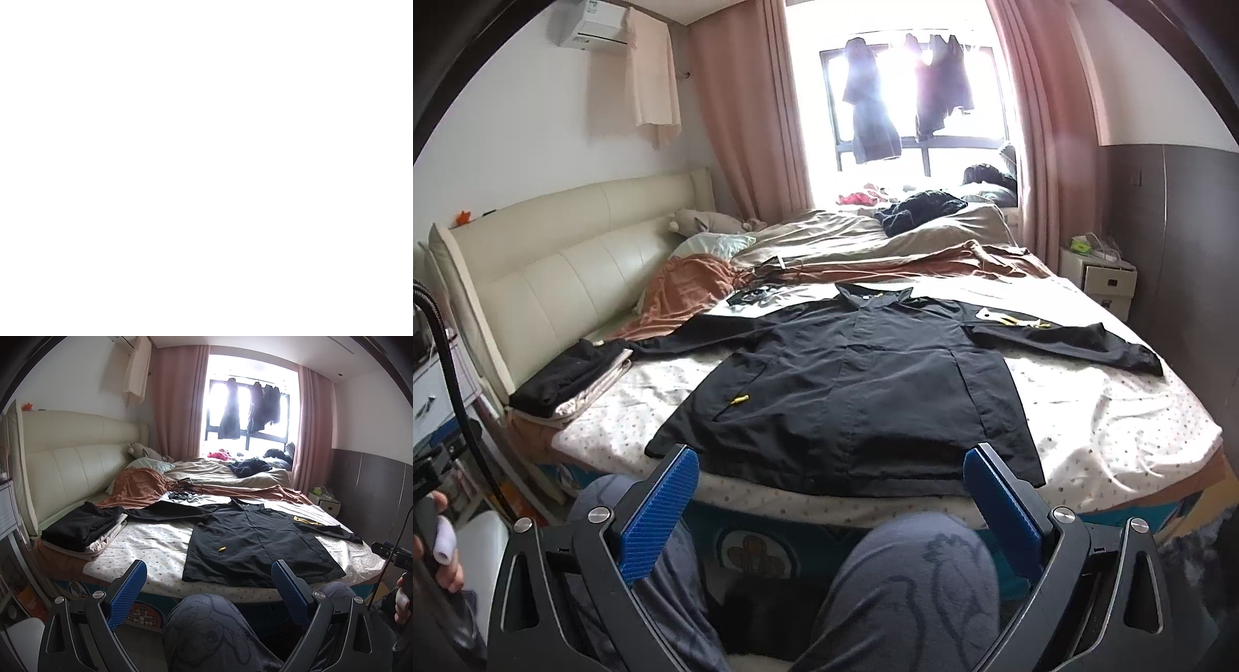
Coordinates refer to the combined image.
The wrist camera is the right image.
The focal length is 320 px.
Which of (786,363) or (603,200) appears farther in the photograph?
(603,200)

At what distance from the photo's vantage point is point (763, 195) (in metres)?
1.77

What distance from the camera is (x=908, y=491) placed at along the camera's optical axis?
324mm

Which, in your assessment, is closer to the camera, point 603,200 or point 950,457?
point 950,457

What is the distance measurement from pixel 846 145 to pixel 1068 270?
202.7 centimetres

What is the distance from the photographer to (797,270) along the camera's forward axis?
120.3cm

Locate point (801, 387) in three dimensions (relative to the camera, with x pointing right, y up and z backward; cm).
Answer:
(-4.8, -5.4, -53.3)

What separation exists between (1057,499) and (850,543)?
0.26 meters

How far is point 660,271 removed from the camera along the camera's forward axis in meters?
1.22

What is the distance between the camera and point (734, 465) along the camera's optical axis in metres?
0.39

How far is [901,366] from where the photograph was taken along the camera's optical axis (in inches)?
21.48

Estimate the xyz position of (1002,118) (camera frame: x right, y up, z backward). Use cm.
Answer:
(145.0, 200.2, -183.0)

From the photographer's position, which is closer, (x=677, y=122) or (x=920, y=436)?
(x=920, y=436)

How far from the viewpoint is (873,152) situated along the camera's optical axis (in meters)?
1.83

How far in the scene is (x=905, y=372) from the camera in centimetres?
51.7

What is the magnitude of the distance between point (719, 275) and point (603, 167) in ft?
3.12

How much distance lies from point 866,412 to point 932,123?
2115mm
